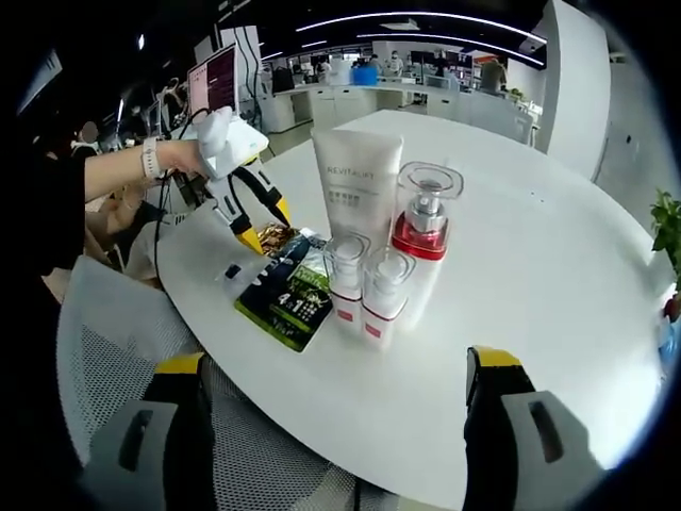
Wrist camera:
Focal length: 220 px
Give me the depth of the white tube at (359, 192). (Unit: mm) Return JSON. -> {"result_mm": 138}
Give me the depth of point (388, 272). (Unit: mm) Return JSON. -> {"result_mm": 130}
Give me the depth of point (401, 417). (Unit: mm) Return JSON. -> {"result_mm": 159}
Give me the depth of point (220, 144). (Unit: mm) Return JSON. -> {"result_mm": 190}
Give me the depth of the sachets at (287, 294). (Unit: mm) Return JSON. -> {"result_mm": 265}
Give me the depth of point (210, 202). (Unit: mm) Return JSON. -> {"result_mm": 458}
